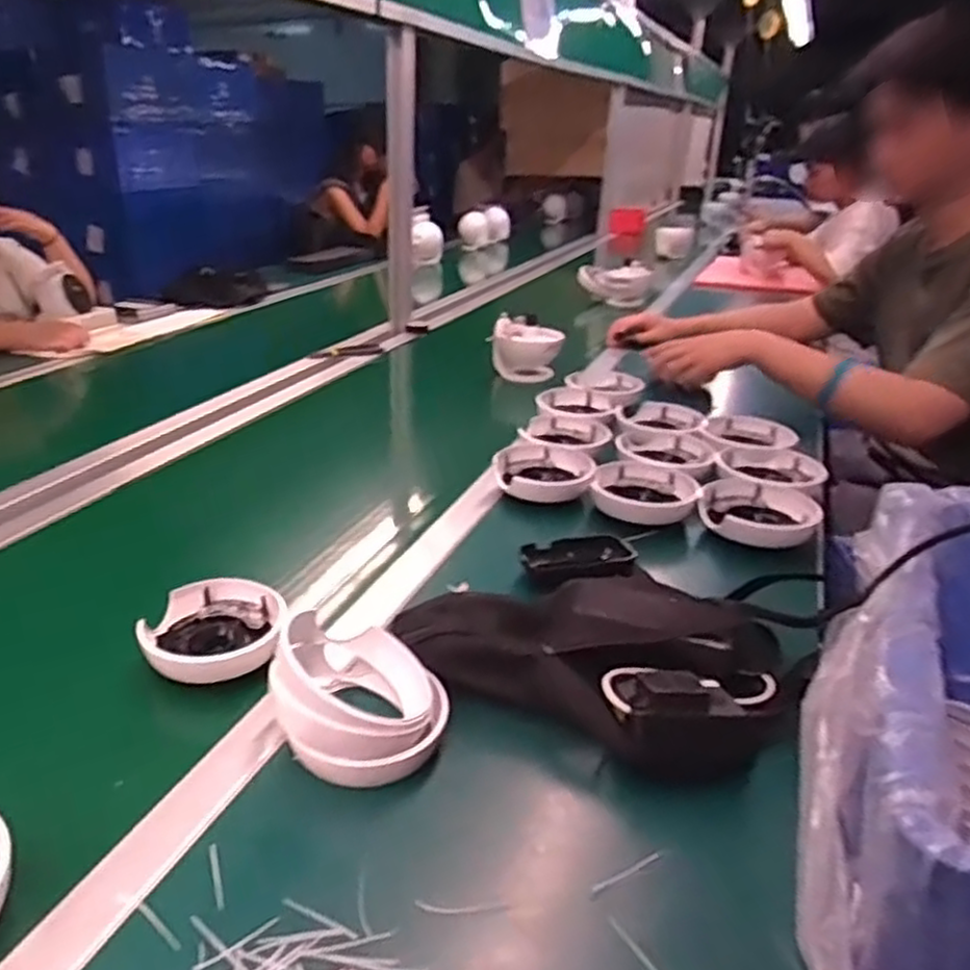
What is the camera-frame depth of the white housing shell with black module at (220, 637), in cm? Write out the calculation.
Opposite edges: (134, 627), (282, 627)
Real size parallel to the image plane ≈ 12.4 cm
Size in the image = 282 - 134 = 148 px
Focal length ≈ 760 px
Distance = focal length × real size / size in the image = 760 × 12.4 / 148 = 63.7 cm
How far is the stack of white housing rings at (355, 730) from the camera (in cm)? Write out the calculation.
Opposite edges: (269, 697), (448, 697)
Real size parallel to the image plane ≈ 12.7 cm
Size in the image = 448 - 269 = 179 px
Distance = focal length × real size / size in the image = 760 × 12.7 / 179 = 53.9 cm
